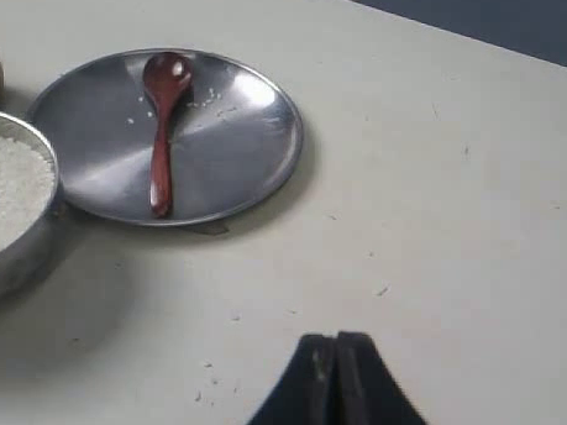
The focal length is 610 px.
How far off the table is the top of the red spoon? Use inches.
around 0.8 inches

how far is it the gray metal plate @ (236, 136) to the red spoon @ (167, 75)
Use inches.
around 3.2 inches

